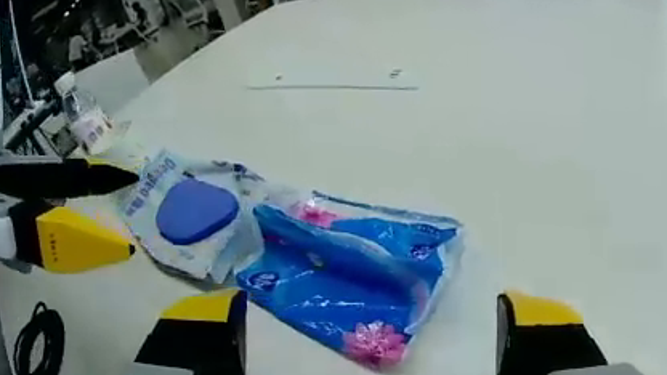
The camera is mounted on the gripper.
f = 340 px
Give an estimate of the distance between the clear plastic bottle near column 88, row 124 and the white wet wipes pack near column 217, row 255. 28.5cm.
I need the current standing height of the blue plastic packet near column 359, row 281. 4.4cm.
